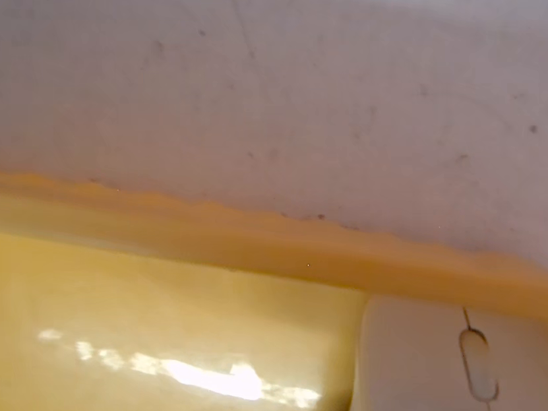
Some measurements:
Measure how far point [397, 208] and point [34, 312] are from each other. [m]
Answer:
0.112 m.
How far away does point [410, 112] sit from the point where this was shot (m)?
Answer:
0.124 m.
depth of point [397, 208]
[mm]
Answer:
130 mm.
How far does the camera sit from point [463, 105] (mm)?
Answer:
122 mm.
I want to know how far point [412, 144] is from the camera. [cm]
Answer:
12.6 cm.
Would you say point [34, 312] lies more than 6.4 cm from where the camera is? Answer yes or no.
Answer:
Yes.
